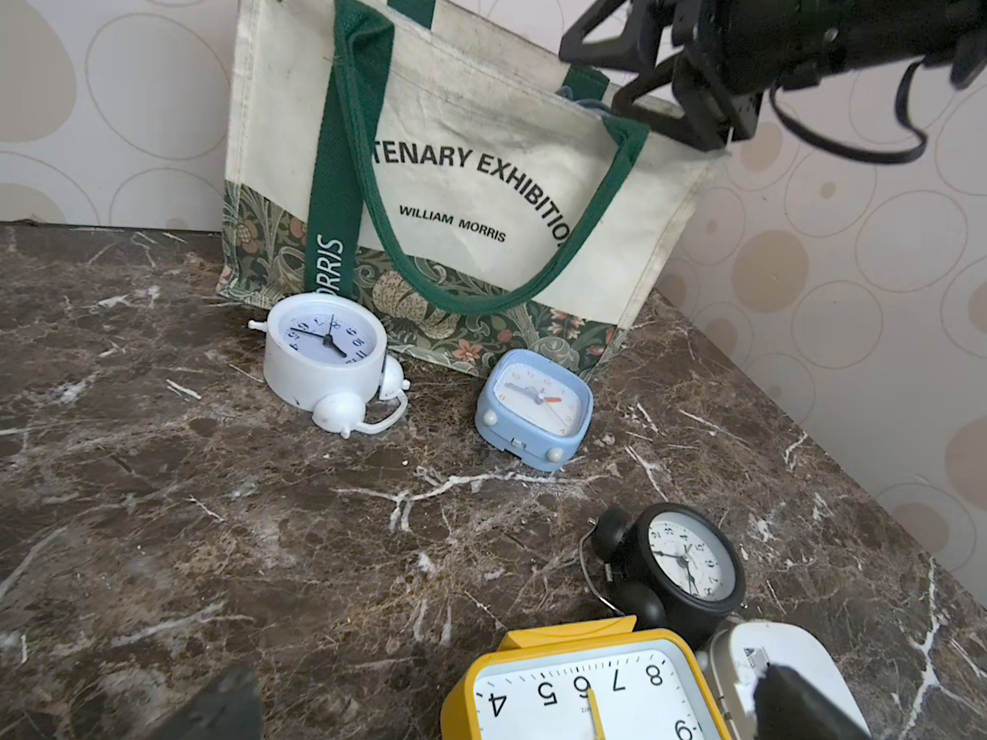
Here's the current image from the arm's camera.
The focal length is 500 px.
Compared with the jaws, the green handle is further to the left in the image.
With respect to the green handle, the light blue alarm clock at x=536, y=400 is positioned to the right in the frame.
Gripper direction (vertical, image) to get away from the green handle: down.
